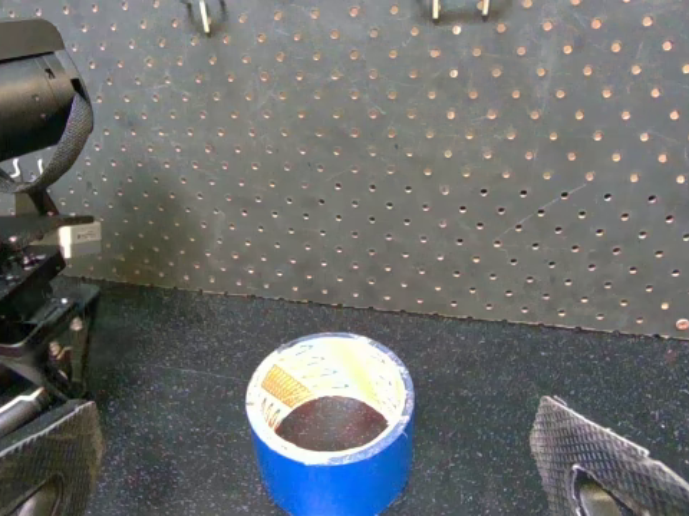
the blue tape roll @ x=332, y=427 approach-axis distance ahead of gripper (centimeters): 13.2
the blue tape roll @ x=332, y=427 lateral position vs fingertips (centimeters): right by 0.6
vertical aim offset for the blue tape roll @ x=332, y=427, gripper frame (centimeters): down by 15.2
